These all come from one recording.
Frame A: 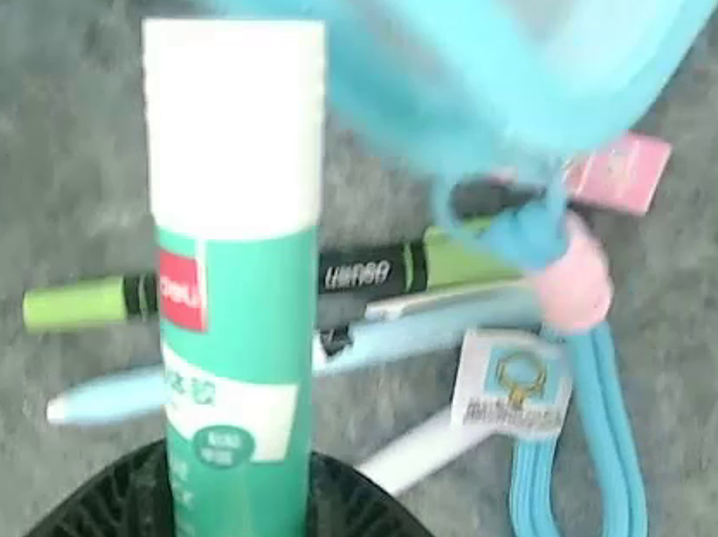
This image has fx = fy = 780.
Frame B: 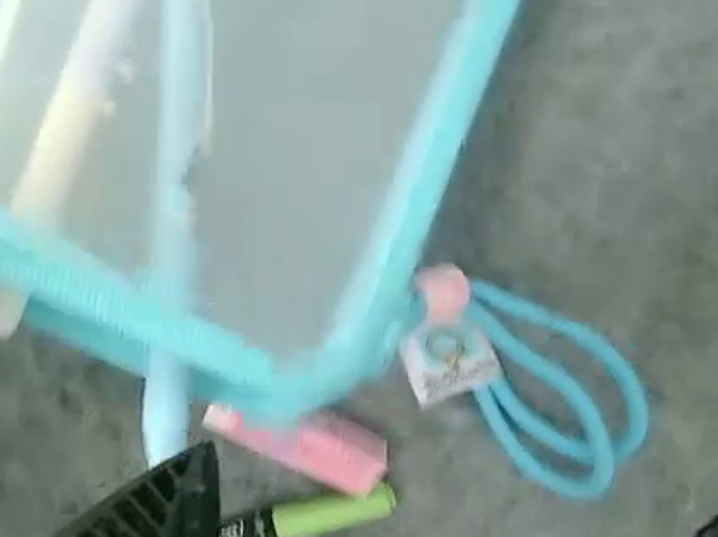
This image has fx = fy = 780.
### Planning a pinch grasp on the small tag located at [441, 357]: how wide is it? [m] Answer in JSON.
{"result_m": 0.03}

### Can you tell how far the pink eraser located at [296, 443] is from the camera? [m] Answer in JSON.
{"result_m": 0.25}

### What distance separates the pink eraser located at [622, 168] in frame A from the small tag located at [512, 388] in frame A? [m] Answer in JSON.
{"result_m": 0.06}

